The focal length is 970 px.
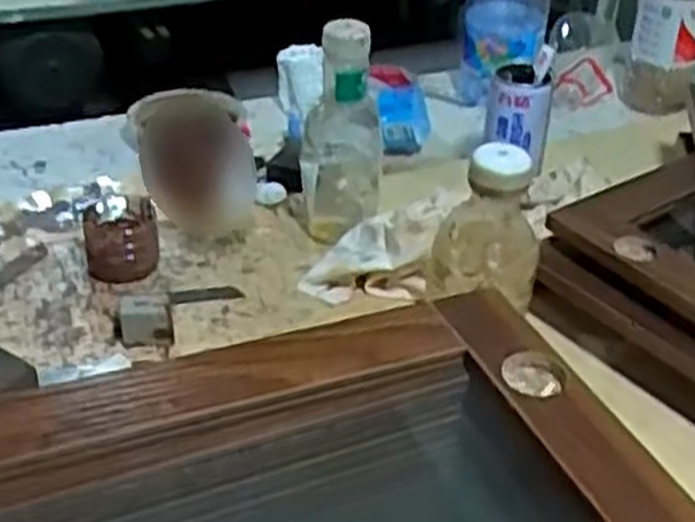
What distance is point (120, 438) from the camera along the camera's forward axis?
18.39 inches

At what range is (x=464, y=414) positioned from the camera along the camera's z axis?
0.535 metres

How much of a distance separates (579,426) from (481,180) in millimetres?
190

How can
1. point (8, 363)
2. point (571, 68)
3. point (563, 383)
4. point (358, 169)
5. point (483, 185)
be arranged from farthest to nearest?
point (571, 68)
point (358, 169)
point (8, 363)
point (483, 185)
point (563, 383)

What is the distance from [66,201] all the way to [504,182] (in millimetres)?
498

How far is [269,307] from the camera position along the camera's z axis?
2.593 ft

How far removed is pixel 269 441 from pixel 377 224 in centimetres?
38.2

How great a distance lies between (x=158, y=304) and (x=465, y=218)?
25.4 cm

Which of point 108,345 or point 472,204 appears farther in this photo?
point 108,345

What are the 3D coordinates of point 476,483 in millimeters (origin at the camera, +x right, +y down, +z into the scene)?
(72, 124, 540)

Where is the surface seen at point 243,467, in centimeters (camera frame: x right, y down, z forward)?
(-5.1, 10.3, 48.2)

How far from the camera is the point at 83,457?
46.0 cm

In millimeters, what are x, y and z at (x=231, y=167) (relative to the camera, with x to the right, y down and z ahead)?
(-132, -106, 1120)

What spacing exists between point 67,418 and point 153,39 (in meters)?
0.924

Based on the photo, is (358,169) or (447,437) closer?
(447,437)

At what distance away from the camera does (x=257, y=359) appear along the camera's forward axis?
0.508 meters

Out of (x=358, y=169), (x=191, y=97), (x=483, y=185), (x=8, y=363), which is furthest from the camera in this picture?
(x=191, y=97)

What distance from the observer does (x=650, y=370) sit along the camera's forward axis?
0.808 metres

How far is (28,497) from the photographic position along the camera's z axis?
44.8 centimetres

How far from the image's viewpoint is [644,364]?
799 mm

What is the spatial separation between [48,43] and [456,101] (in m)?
0.550

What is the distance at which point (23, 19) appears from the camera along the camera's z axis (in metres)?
1.264

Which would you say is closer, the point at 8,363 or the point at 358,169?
the point at 8,363
